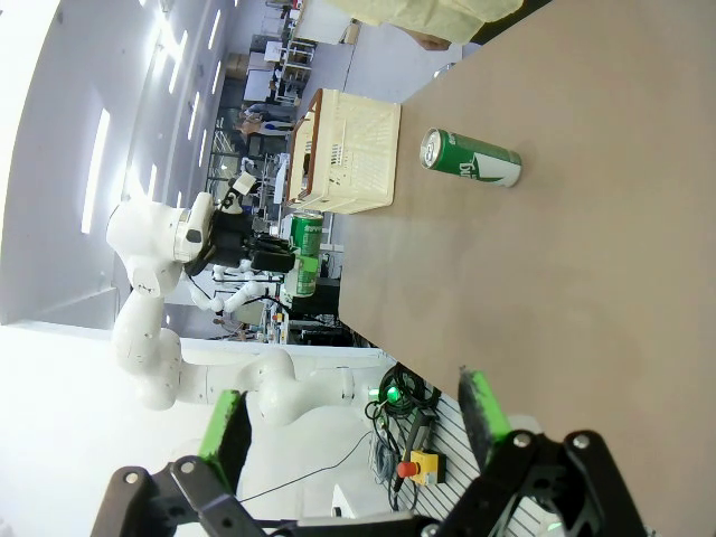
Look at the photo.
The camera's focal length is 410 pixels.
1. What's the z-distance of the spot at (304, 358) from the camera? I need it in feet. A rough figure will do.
7 ft.
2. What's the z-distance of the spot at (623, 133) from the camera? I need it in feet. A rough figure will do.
1 ft.
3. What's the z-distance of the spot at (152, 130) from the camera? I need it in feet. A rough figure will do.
14 ft.
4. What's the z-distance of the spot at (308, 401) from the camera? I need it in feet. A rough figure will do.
3 ft.
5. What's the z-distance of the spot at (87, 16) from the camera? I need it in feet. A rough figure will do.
6 ft.
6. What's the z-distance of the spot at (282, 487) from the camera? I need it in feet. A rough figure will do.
5 ft.
